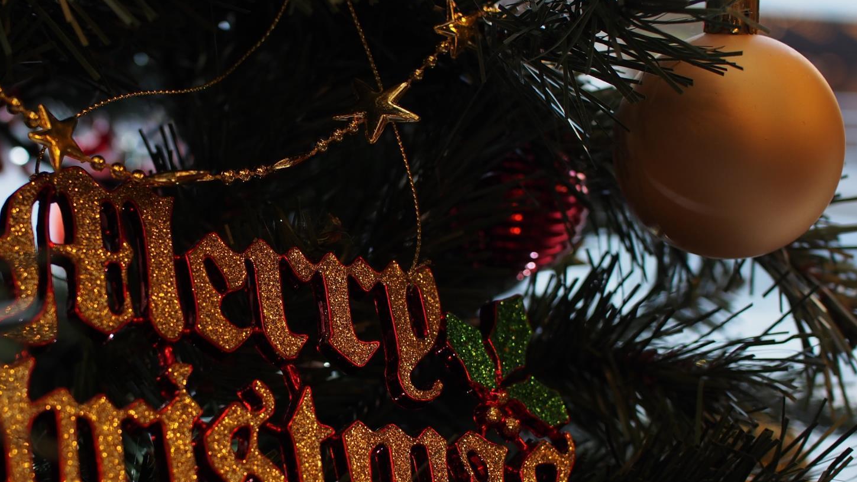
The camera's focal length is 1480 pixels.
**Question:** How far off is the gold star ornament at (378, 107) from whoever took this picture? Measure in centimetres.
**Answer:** 39.0

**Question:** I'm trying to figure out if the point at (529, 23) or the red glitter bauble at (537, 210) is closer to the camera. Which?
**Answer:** point at (529, 23)

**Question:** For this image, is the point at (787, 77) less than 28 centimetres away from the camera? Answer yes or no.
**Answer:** no

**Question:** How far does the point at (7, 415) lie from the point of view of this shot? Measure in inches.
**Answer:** 12.9

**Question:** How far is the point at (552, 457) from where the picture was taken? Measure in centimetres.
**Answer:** 39.7

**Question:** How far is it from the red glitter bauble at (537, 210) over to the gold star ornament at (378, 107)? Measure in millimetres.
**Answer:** 76

